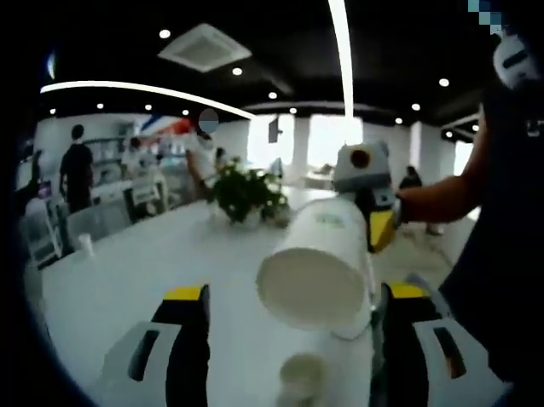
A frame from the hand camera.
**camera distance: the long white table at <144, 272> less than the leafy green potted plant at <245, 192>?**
Yes

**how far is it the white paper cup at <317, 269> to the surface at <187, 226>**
36.8 inches

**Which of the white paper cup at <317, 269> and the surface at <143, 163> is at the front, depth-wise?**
The white paper cup at <317, 269>

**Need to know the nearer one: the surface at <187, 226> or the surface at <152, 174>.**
The surface at <187, 226>

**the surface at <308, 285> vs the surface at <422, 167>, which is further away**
The surface at <422, 167>

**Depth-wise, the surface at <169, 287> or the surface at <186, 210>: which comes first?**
The surface at <169, 287>

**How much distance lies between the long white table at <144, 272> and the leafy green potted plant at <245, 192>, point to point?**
20.6 inches

